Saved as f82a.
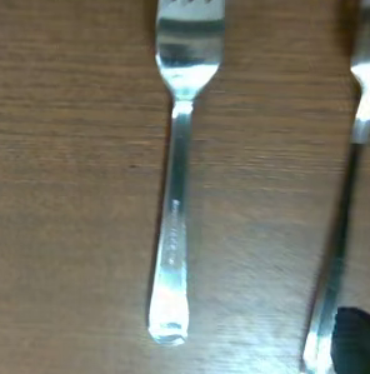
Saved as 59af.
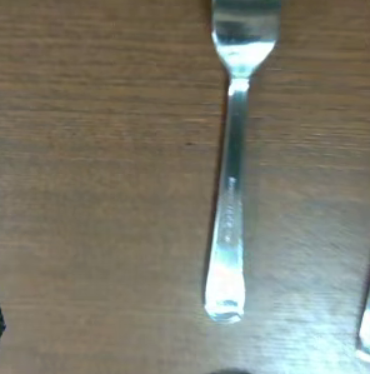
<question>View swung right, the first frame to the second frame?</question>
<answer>no</answer>
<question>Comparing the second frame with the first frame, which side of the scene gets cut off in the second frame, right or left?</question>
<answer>right</answer>
